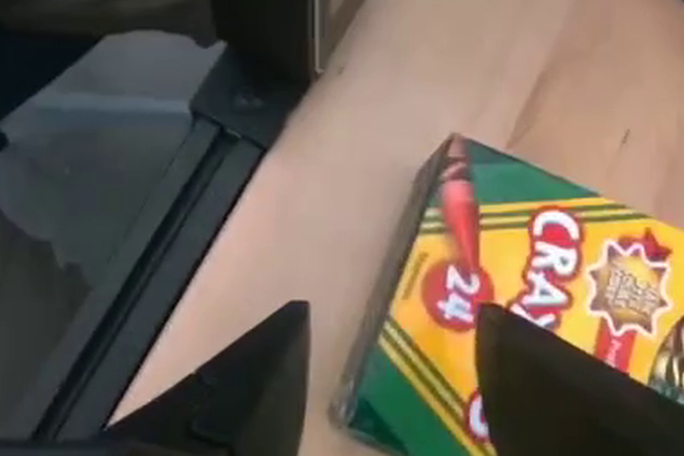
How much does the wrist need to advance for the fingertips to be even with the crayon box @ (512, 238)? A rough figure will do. 3 cm in the pointing direction.
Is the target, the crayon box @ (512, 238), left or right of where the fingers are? right
